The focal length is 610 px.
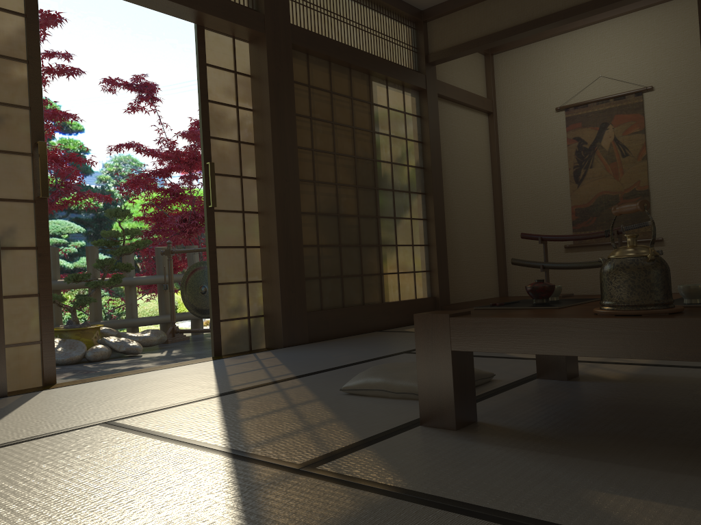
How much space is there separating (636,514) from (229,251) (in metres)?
3.39

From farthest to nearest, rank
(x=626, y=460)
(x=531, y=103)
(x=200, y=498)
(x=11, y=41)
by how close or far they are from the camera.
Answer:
(x=531, y=103)
(x=11, y=41)
(x=626, y=460)
(x=200, y=498)

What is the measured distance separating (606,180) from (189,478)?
18.6ft

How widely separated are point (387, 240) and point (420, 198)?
2.26 feet

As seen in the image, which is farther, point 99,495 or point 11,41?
point 11,41

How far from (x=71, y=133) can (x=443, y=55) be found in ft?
21.4

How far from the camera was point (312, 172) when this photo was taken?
15.5ft

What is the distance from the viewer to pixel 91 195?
655 cm

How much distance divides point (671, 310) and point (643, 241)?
4.86 meters

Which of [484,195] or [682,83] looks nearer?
[682,83]

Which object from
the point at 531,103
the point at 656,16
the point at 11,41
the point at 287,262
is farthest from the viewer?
the point at 531,103

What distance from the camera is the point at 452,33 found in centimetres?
573

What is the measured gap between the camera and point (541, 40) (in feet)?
21.5

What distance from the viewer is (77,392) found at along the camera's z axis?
9.42ft

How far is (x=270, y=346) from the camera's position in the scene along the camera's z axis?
434 centimetres

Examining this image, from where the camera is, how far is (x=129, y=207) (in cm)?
1005

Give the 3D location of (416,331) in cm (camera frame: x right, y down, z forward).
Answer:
(21, 22, 190)

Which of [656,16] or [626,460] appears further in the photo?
[656,16]

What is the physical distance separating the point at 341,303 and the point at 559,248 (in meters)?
2.85

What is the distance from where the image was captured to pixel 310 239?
465 centimetres

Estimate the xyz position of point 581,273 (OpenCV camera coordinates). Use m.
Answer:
(2.41, 0.11, 6.34)

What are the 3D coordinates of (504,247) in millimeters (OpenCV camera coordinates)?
(1740, -167, 6875)

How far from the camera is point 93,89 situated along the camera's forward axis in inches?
386
